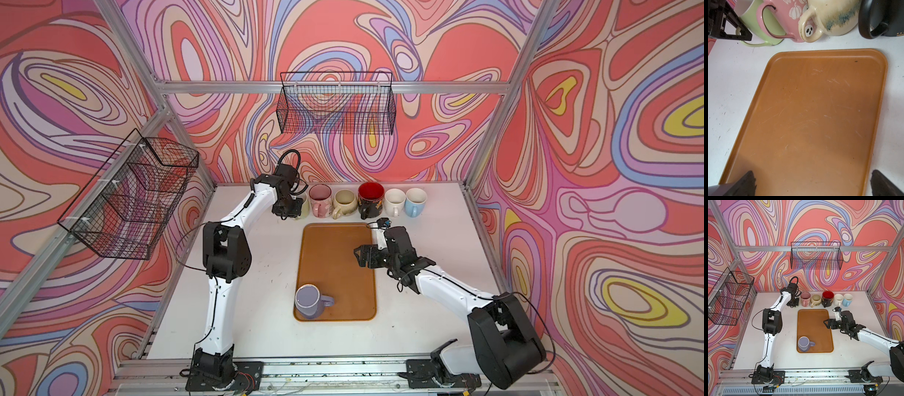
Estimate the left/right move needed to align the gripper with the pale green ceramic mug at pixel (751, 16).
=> Left by 114 millimeters.
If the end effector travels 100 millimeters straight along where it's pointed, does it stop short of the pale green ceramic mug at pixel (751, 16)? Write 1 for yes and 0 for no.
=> 1
